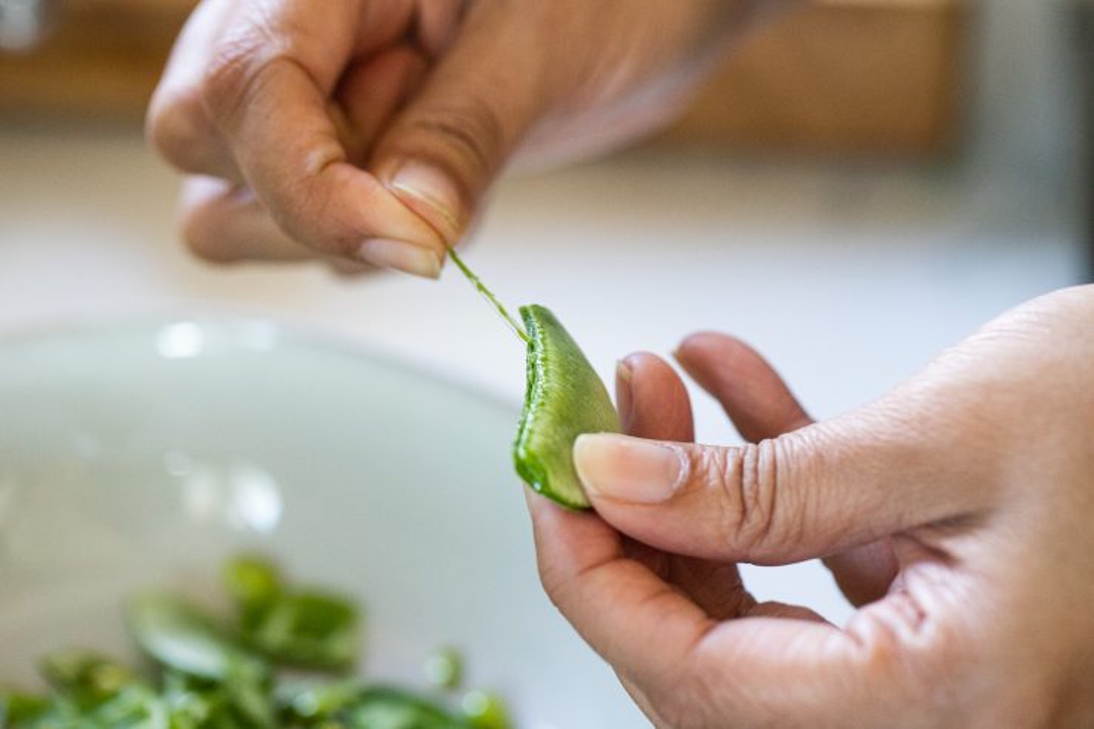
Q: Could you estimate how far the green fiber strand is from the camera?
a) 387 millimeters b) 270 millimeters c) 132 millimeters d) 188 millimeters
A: a)
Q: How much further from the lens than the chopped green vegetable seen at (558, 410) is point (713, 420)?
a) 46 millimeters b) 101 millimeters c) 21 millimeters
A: b)
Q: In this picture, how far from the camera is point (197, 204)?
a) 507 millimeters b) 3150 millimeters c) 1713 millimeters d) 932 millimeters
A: a)
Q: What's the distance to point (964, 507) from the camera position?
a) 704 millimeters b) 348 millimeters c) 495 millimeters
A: b)
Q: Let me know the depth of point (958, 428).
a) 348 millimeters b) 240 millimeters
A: a)
